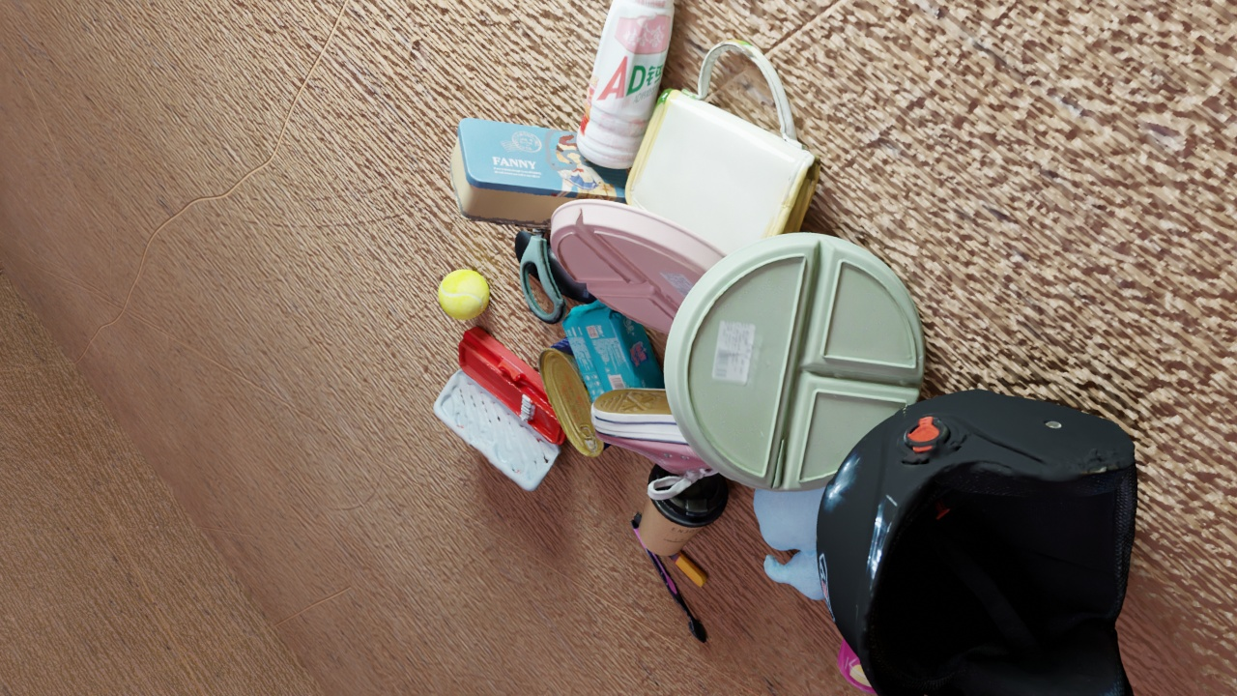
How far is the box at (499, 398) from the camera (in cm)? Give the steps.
Edges: (454, 373), (558, 455)
Real size parallel to the image plane ≈ 18.0 cm
Size in pixels = √((558 − 454)² + (455 − 373)²) = 132 px
Focal length ≈ 890 px
Distance from the camera = focal length × real size ÷ size in pixels = 890 × 18.0 ÷ 132 = 121.4 cm
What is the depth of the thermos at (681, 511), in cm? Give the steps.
Edges: (634, 517), (719, 517)
Real size parallel to the image plane ≈ 9.8 cm
Size in pixels = 719 − 634 = 85 px
Distance from the camera = focal length × real size ÷ size in pixels = 890 × 9.8 ÷ 85 = 102.6 cm
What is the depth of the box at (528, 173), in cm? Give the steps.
Edges: (451, 164), (625, 186)
Real size parallel to the image plane ≈ 17.2 cm
Size in pixels = √((625 − 451)² + (186 − 164)²) = 175 px
Distance from the camera = focal length × real size ÷ size in pixels = 890 × 17.2 ÷ 175 = 87.5 cm
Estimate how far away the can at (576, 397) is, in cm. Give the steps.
Edges: (548, 348), (593, 457)
Real size parallel to the image plane ≈ 14.5 cm
Size in pixels = √((593 − 548)² + (457 − 348)²) = 118 px
Distance from the camera = focal length × real size ÷ size in pixels = 890 × 14.5 ÷ 118 = 109.4 cm
